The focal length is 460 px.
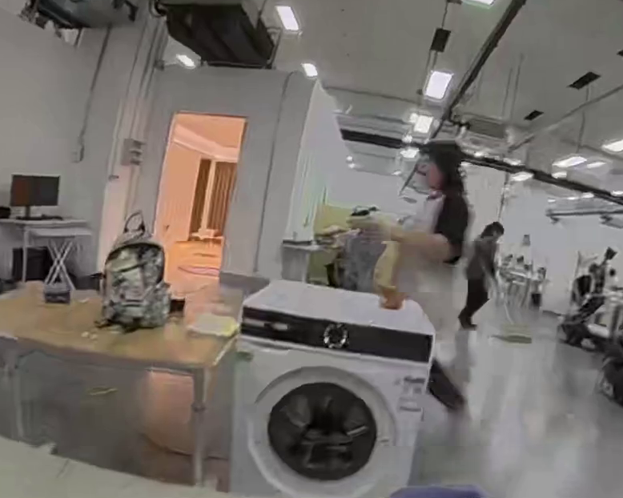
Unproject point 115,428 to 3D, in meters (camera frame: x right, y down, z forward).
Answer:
(-1.041, 0.842, 2.102)

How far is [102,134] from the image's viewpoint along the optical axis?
5.758 metres

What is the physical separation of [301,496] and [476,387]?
2.680 meters

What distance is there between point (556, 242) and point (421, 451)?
5.646 meters

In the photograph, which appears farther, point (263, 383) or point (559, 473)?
point (559, 473)

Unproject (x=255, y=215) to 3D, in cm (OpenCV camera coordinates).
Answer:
(-78.4, -46.6, 634.6)

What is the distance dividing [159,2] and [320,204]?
4.361 metres

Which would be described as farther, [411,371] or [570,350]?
[570,350]

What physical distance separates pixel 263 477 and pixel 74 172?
5.671 metres

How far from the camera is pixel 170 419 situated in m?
2.284

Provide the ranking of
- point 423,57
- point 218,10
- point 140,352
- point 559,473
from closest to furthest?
1. point 140,352
2. point 559,473
3. point 218,10
4. point 423,57

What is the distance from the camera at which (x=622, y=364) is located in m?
3.354

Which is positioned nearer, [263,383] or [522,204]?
[263,383]

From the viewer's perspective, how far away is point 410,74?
25.551 ft

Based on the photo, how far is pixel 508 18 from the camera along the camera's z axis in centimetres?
423.6

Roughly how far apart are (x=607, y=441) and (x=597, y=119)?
253.51 inches

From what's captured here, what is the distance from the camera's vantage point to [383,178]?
785.6cm

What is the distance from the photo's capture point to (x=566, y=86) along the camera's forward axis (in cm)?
750.8

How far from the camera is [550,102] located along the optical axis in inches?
301.14

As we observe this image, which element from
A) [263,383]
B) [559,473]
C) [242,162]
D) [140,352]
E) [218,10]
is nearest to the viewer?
[140,352]

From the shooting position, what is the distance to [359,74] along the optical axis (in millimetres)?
7945

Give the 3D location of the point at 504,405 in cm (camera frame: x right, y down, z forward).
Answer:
(148.2, 120.0, 314.4)

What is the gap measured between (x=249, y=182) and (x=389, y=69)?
11.460ft
